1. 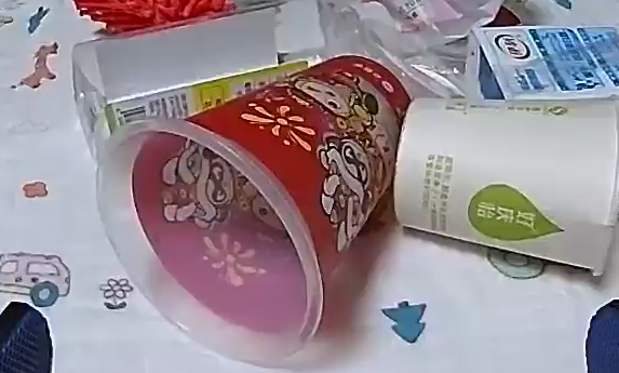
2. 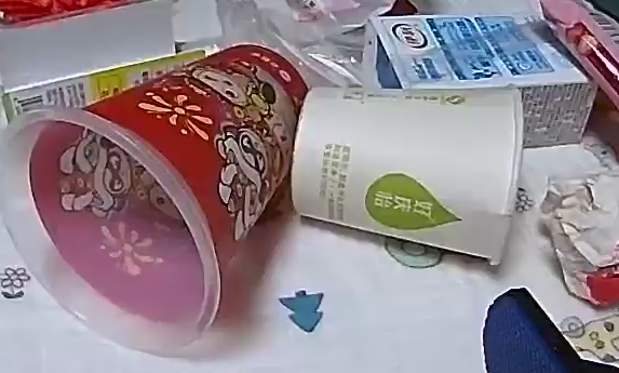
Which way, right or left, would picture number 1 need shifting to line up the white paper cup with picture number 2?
left
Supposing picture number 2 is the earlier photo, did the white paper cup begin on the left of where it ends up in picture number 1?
yes
